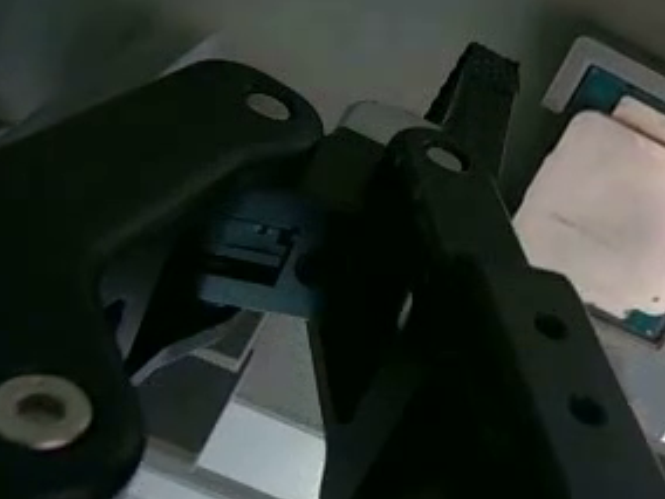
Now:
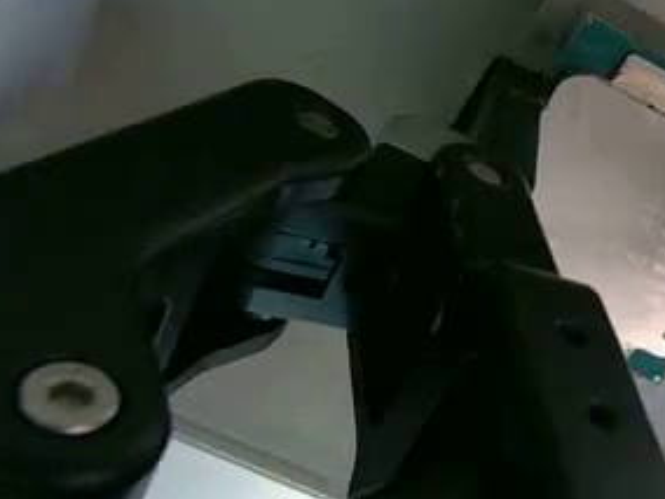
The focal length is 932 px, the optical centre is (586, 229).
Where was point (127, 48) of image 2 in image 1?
hidden
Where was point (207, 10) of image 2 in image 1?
[291, 83]
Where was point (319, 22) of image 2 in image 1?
[378, 90]
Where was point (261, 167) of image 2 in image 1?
on the gripper
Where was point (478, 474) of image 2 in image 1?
on the gripper
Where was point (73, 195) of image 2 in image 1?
on the gripper
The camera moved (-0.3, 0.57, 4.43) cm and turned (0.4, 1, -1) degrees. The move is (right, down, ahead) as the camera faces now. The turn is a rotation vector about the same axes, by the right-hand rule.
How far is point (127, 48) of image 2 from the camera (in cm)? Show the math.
Match in image 1: hidden, so can't triangulate
Depth by eye ≈ 16.2 cm
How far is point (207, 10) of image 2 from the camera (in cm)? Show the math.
Match in image 1: (291, 83)
Lens distortion: small
Corrected for the turn = (291, 83) rotated by (-0.4, -1, 1) degrees = (276, 84)
Parallax in y = 84 - 10 = 74 px
Pixels from centre = 84 - 229 = -145 px
Depth = (focal length × move down - pixels from centre × move ahead) / parallax = (932 × 0.57 - (-145) × 4.43) / 74 = (531.24 - (-642.35)) / 74 = 1173.59 / 74 = 15.9 cm
